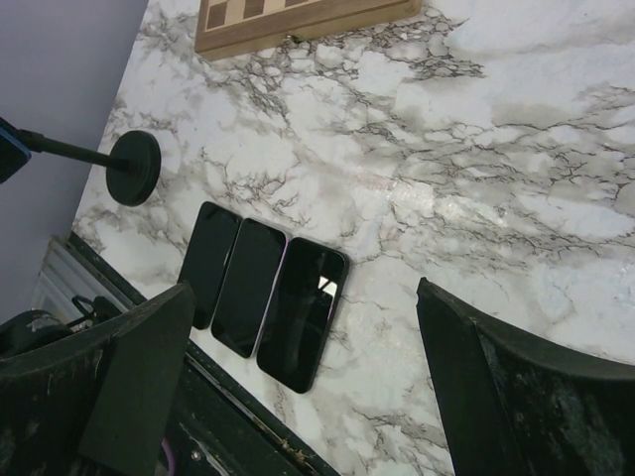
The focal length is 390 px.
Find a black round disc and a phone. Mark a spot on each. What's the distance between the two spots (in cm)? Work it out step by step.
Black round disc: pixel (131, 185), depth ≈ 55.1 cm
Phone: pixel (305, 297), depth ≈ 38.7 cm
Difference across the image ≈ 28.7 cm
Depth difference = 55.1 - 38.7 = 16.4 cm
Distance = sqrt(difference across the image^2 + depth difference^2) = sqrt(28.7^2 + 16.4^2) = 33.1 cm
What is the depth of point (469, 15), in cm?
33.9
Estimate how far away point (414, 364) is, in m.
0.33
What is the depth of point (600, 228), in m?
0.27
